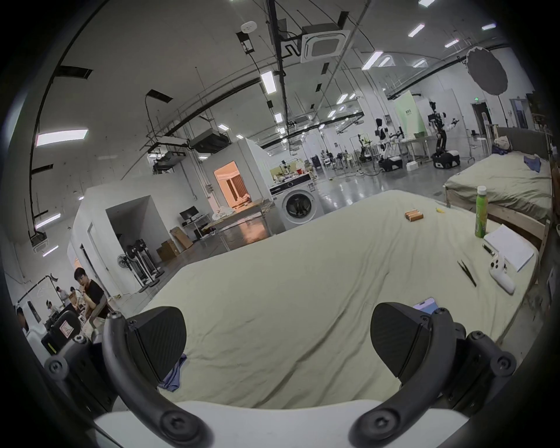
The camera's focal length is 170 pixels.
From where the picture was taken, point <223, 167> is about 7.08m away.
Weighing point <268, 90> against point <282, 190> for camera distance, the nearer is point <282, 190>.
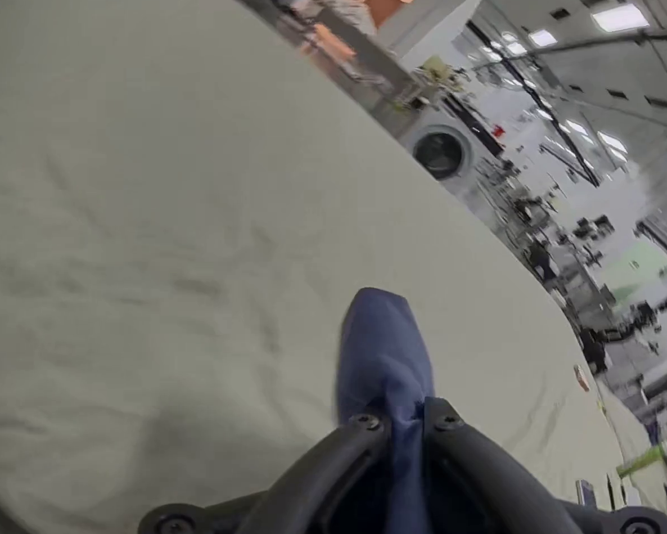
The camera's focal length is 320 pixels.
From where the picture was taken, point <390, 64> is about 1.73m away.
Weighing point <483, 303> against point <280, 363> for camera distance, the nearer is point <280, 363>.
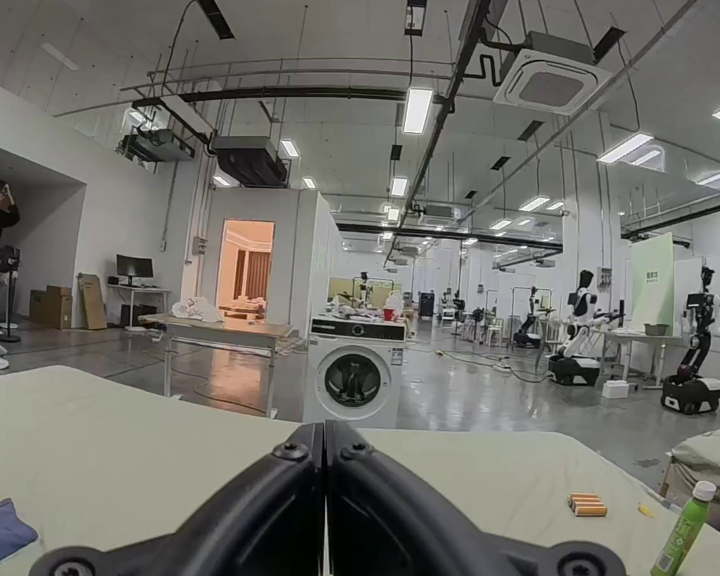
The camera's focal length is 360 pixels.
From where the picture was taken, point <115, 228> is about 5.38m away.
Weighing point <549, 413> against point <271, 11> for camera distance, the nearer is point <549, 413>.
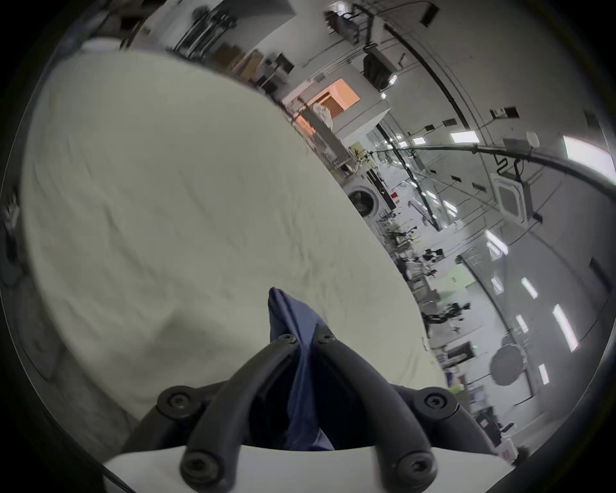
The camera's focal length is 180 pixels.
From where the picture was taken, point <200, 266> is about 0.17m away.
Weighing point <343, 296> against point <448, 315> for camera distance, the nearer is point <343, 296>.
